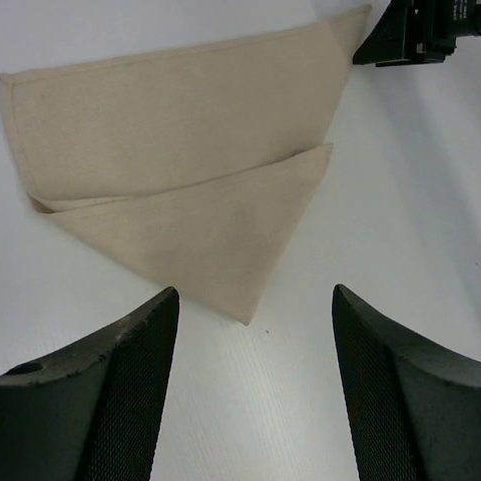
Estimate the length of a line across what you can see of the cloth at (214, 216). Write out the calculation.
Real size ≈ 31.5 cm
Edges: (183, 48), (233, 317)
Size in pixels = sqrt((233 - 183)^2 + (317 - 48)^2) = 274 px
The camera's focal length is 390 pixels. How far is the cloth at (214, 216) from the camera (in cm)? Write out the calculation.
Distance from the camera = focal length * real size / size in pixels = 390 * 31.5 / 274 = 44.8 cm
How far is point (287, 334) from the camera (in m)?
0.431
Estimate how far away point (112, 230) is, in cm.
39.5
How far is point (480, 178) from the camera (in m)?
0.564
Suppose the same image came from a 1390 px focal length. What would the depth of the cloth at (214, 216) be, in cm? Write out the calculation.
Distance from the camera = focal length * real size / size in pixels = 1390 * 31.5 / 274 = 159.8 cm
